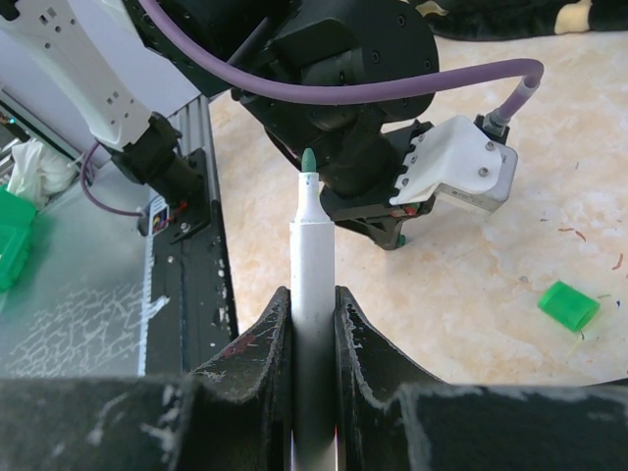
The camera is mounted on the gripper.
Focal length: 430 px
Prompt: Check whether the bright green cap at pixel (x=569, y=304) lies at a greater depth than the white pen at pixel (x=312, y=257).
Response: Yes

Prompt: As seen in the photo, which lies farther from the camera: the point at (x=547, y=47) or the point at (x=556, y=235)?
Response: The point at (x=547, y=47)

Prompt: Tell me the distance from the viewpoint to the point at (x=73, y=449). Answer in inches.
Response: About 1.2 in

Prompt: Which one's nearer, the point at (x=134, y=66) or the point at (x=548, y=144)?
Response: The point at (x=548, y=144)

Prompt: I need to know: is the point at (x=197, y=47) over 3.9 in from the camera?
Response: Yes

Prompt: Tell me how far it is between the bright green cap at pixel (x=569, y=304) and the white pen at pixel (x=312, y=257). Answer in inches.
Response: About 10.0 in

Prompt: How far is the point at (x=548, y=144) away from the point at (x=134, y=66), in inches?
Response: About 29.3 in

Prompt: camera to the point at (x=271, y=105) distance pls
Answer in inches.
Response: About 10.2 in

